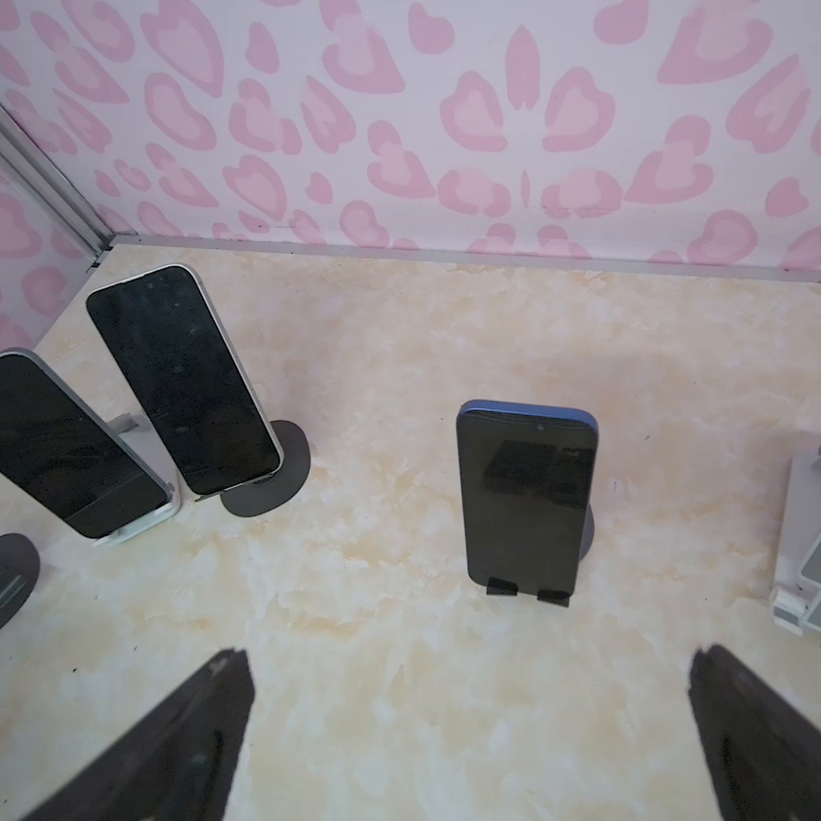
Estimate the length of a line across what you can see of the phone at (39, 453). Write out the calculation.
Physical size ≈ 7.8 cm
Edge pixels: (16, 484), (81, 400)
Size in pixels = √((81 − 16)² + (484 − 400)²) = 106 px
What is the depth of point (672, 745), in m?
0.27
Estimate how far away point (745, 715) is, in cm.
7.7
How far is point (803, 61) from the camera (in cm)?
32.3
